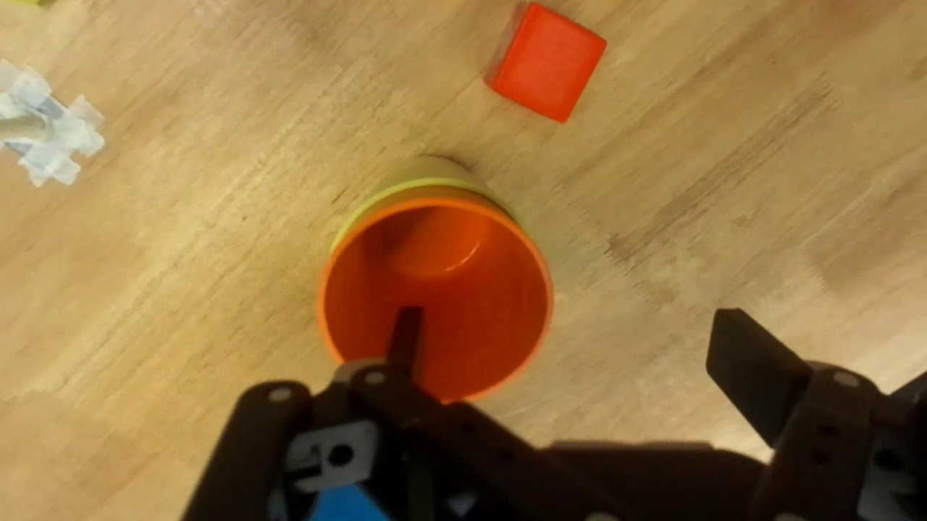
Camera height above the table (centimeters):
25.6
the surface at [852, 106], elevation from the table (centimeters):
0.0
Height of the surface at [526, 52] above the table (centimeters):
2.9
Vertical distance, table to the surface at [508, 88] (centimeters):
2.8
